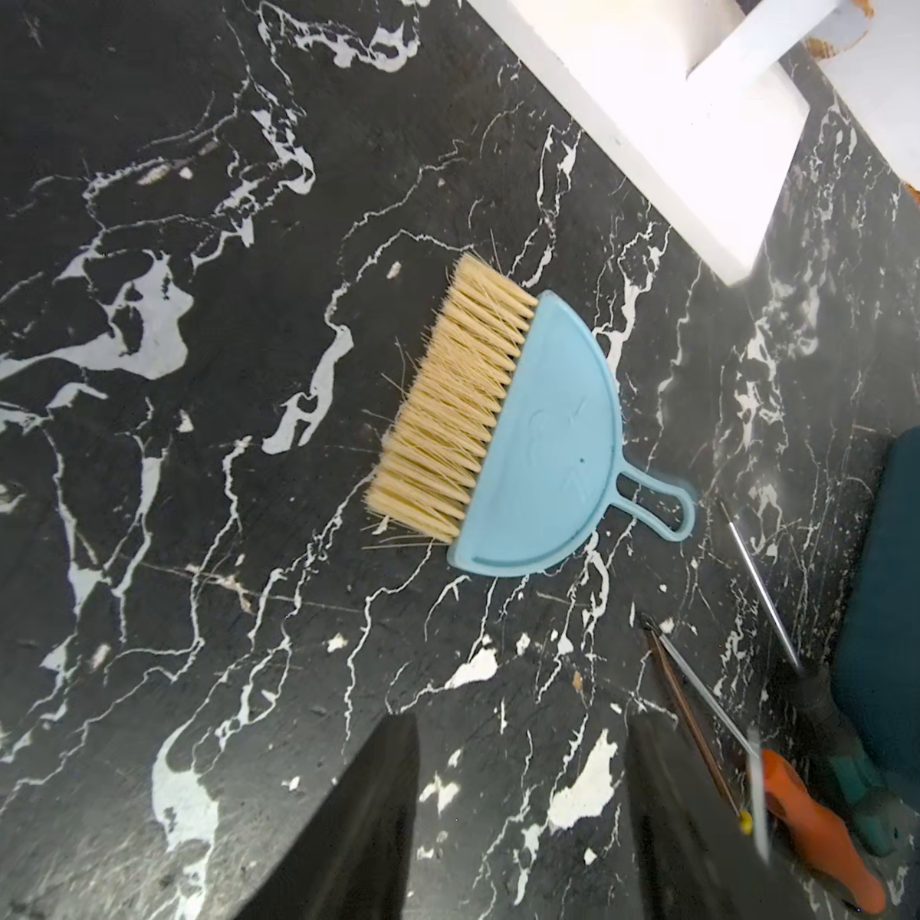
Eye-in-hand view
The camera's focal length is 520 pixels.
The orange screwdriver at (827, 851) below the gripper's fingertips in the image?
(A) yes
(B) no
A
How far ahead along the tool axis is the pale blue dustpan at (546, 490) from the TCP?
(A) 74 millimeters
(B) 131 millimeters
B
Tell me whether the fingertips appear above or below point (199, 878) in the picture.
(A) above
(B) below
A
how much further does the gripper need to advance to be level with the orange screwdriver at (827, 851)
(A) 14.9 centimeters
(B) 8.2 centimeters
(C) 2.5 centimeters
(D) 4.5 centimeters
B
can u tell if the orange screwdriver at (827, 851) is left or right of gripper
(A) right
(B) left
A
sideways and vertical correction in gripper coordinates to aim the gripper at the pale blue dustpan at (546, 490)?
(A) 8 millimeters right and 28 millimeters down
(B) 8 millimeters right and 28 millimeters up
A
